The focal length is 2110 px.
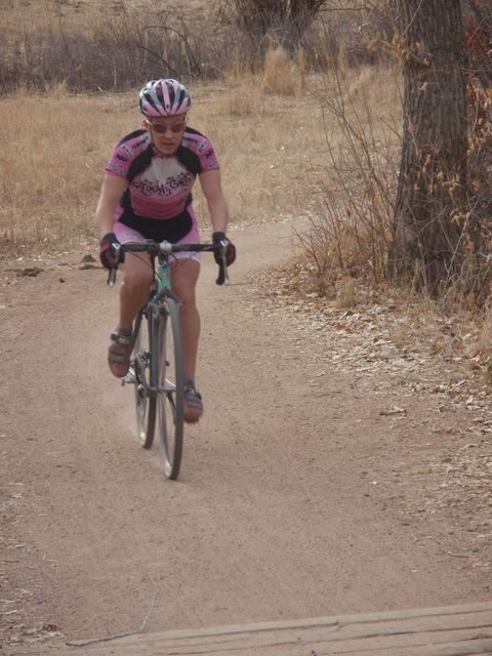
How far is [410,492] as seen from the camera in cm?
1007

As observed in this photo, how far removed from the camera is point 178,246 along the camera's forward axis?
988 centimetres

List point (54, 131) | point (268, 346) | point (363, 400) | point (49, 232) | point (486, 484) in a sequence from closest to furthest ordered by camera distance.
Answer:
1. point (486, 484)
2. point (363, 400)
3. point (268, 346)
4. point (49, 232)
5. point (54, 131)

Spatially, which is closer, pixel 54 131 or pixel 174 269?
pixel 174 269

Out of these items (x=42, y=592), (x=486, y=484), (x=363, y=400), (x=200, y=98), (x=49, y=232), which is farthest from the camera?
(x=200, y=98)

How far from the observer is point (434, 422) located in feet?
38.5

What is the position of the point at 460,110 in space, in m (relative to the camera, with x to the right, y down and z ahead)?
(1.53, -1.56, 15.10)

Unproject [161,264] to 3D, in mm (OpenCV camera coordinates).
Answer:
(-411, -306, 10274)

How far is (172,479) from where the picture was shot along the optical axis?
10.5 m

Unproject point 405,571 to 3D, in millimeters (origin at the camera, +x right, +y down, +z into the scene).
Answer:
(642, 980, 8509)

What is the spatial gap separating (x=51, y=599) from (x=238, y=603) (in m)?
0.74

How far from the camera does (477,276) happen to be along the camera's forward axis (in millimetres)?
14990

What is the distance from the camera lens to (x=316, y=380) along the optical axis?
13430 millimetres

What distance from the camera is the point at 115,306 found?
1763 centimetres

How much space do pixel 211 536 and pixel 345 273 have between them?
762 cm

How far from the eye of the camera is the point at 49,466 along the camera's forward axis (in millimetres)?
11040

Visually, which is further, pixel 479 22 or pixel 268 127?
pixel 268 127

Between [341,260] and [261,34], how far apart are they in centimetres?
2476

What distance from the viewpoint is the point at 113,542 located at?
9161 millimetres

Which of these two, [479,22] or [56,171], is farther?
[56,171]

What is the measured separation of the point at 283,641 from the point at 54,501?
121 inches

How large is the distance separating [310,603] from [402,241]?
25.8 feet

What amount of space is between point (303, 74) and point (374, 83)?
7.21 metres
